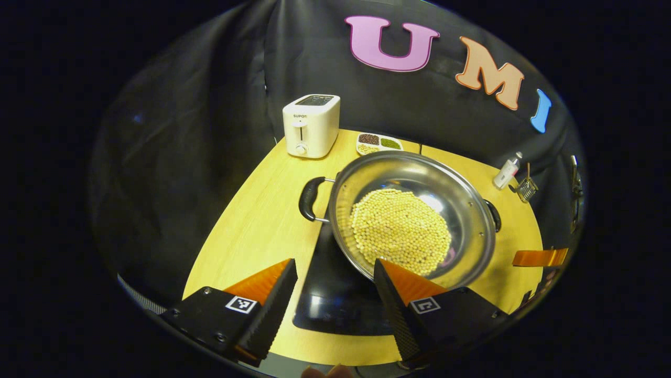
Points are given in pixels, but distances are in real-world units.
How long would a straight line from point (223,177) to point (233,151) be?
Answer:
4.6 inches
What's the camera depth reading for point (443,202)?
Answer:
11.0 inches
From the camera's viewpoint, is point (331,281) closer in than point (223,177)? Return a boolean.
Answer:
True
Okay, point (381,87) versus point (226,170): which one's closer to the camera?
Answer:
Point (381,87)
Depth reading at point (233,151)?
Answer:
21.1 inches
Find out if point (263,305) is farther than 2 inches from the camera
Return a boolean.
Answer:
True
